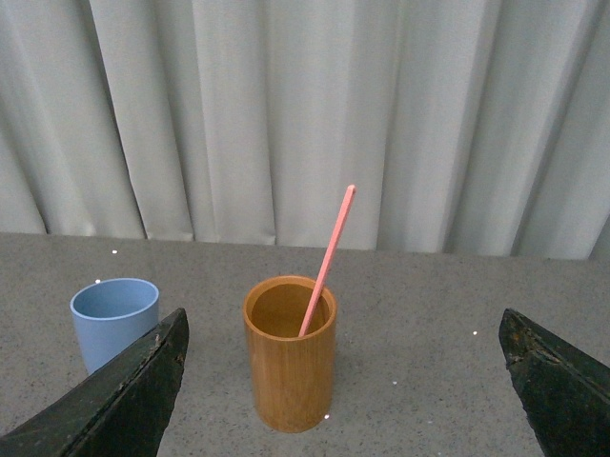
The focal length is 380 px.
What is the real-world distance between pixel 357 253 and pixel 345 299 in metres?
0.117

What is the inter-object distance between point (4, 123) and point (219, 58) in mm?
377

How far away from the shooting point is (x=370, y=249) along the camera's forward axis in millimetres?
638

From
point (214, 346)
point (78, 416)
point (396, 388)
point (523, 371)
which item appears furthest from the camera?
point (214, 346)

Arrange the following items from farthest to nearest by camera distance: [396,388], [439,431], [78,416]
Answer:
[396,388], [439,431], [78,416]

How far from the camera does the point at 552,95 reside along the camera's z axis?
0.511 m

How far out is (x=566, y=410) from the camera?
0.077m

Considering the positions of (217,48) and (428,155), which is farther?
(428,155)

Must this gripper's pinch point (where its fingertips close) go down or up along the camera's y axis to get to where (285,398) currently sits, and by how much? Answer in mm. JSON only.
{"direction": "down", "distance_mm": 124}

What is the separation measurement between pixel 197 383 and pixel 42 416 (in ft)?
1.234

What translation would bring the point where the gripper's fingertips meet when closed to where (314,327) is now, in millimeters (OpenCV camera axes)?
(0, 69, 264)

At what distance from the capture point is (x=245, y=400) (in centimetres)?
39.1

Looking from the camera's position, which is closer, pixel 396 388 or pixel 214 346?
pixel 396 388

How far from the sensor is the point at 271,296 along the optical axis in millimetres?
361

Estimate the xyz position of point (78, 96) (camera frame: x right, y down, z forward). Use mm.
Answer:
(-317, -191, 526)

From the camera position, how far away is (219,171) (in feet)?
1.858

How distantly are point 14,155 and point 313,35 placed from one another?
0.515 m

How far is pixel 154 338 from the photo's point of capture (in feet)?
0.277

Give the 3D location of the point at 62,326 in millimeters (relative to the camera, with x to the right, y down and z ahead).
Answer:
(-310, 119, 480)

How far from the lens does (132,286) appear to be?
379 millimetres

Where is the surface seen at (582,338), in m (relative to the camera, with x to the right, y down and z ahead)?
(0.345, 0.131, 0.467)

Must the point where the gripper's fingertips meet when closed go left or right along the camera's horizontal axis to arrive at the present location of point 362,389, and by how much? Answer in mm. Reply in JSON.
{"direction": "right", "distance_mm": 53}

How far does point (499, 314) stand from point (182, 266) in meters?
0.461

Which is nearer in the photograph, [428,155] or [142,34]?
[142,34]

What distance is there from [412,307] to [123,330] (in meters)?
0.354

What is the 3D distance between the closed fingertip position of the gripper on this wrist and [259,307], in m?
0.260

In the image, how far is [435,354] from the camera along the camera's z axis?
0.442 m
